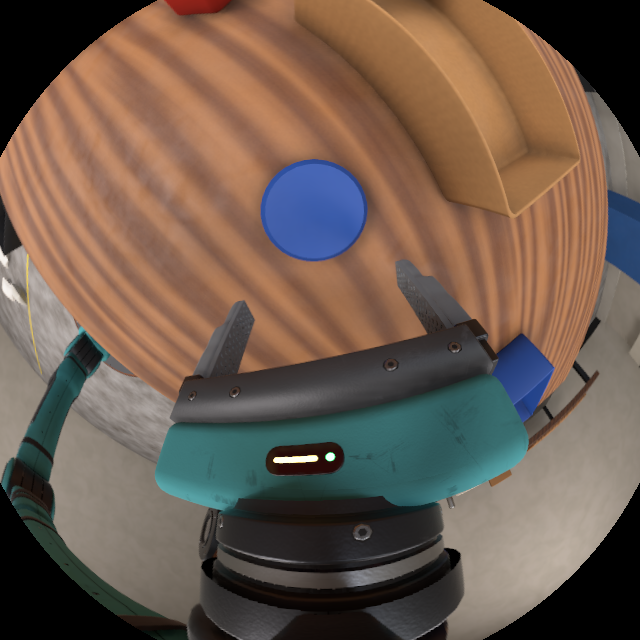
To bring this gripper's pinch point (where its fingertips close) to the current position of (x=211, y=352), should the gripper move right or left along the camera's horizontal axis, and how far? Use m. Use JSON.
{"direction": "left", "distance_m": 0.061}

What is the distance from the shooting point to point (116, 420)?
73.66 inches

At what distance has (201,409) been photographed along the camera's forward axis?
2.46 inches

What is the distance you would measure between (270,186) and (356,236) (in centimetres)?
8.2

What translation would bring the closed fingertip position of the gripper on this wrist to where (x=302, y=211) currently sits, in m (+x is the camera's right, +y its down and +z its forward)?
(-0.014, -0.066, 0.005)

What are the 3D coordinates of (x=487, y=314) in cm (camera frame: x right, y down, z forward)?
(26.1, -0.9, 26.7)

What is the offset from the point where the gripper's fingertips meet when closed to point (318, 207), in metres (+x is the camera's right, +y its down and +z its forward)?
(-0.001, -0.069, 0.004)

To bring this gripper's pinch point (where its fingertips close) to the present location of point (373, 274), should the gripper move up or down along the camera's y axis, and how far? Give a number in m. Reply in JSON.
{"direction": "up", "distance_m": 0.027}

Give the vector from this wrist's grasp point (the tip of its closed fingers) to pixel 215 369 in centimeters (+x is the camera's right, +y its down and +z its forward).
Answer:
(-5.4, 4.6, -5.0)

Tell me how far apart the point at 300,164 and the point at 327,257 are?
3.25 inches

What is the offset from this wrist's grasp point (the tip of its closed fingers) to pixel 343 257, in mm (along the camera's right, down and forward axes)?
(23, -41, 54)

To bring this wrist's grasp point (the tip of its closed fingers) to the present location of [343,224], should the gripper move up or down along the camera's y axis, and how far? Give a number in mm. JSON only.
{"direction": "up", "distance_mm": 58}

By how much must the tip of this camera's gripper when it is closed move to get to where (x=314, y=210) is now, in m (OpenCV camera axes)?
(-0.004, -0.067, 0.005)

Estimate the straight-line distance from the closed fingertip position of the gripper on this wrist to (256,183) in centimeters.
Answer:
11.4

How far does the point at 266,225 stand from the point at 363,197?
82 mm

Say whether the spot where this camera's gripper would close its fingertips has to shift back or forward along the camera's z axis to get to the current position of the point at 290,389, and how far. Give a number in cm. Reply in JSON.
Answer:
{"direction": "back", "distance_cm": 9.0}

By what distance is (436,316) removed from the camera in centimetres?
8.8

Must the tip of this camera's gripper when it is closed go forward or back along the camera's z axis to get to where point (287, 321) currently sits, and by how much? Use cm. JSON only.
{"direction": "forward", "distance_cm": 9.0}

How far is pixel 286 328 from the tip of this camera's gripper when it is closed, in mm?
107

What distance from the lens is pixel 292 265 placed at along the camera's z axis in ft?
0.675
